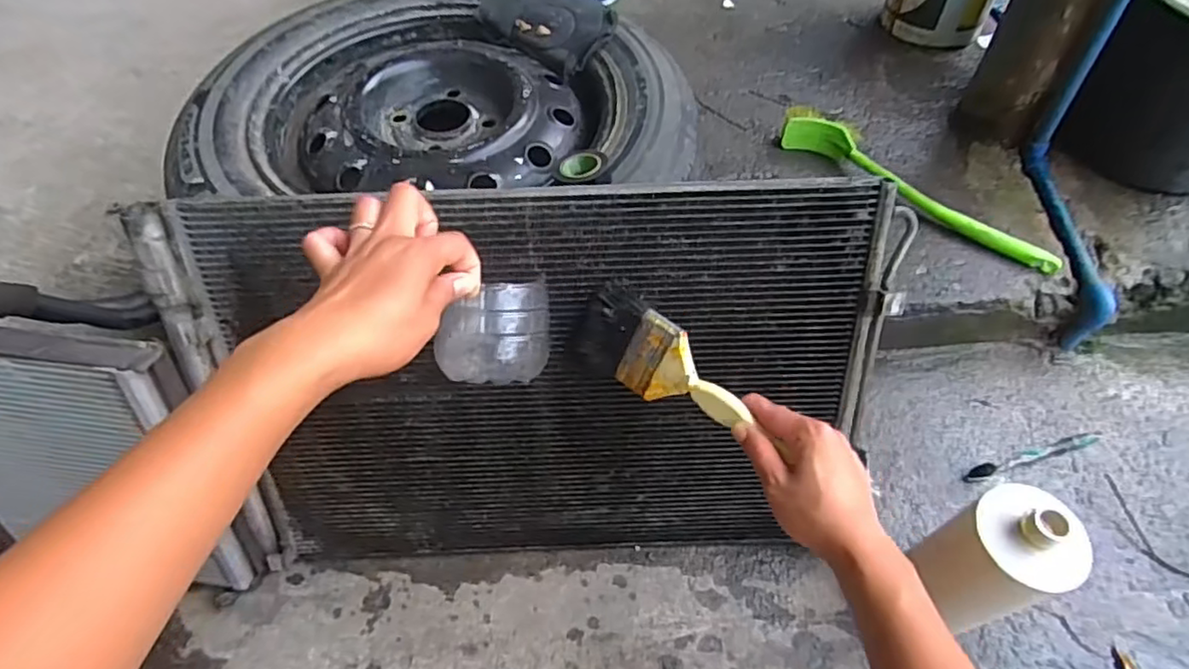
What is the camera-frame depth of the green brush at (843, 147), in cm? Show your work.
Opposite edges: (782, 124), (1061, 259)
Actual size across the line of sight ≈ 40.0 cm
Size in the image = √((1061 − 782)² + (259 − 124)²) = 310 px
Focal length ≈ 630 px
Distance from the camera = focal length × actual size ÷ size in the image = 630 × 40.0 ÷ 310 = 81.3 cm
